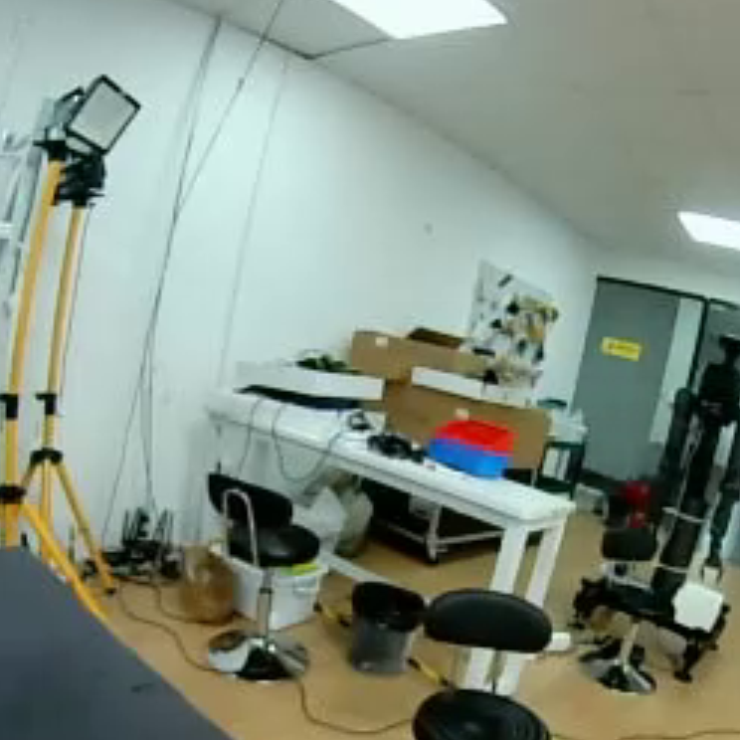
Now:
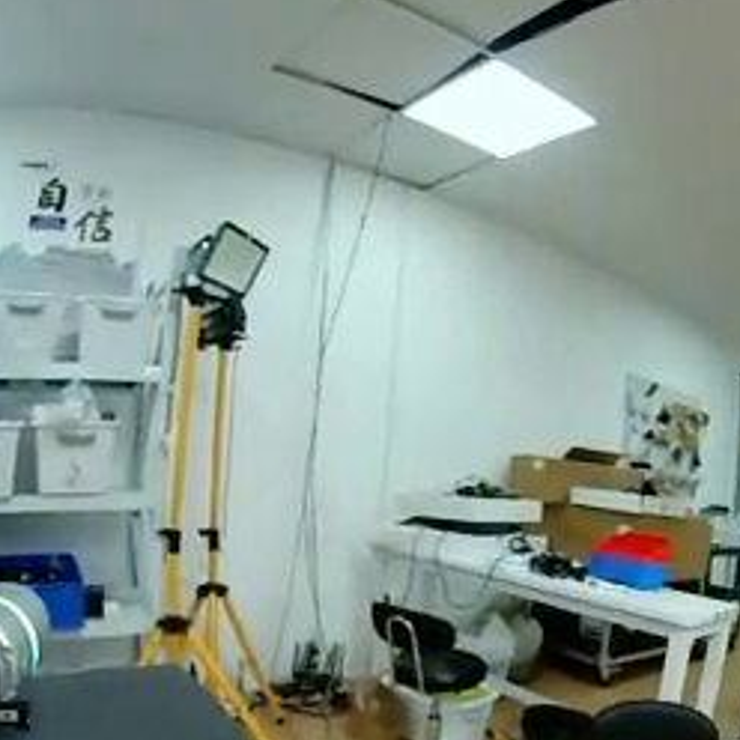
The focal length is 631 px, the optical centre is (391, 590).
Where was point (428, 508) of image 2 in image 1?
[268, 378]
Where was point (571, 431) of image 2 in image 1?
[417, 311]
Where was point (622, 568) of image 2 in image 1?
[460, 454]
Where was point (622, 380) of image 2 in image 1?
[476, 267]
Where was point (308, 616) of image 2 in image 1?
[140, 482]
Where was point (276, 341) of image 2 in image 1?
[130, 199]
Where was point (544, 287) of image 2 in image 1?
[413, 169]
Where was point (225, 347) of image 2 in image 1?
[79, 204]
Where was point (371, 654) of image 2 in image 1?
[202, 523]
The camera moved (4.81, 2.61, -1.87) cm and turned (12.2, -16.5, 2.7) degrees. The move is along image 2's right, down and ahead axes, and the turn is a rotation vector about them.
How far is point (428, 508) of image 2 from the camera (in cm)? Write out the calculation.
Same point in image 1: (268, 378)
Lens distortion: too large to triangulate
Estimated depth ≈ 254.6 cm
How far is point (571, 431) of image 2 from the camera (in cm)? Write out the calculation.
Same point in image 1: (417, 311)
Lens distortion: too large to triangulate
Estimated depth ≈ 371.9 cm
